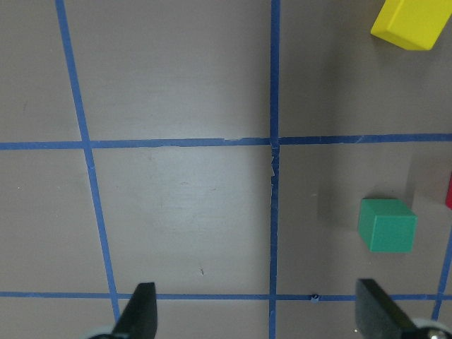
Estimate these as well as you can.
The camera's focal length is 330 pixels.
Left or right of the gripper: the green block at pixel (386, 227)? right
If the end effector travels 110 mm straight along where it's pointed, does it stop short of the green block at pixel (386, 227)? yes
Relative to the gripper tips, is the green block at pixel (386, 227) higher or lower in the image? higher
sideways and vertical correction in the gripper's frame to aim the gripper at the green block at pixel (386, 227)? 172 mm to the right and 35 mm down
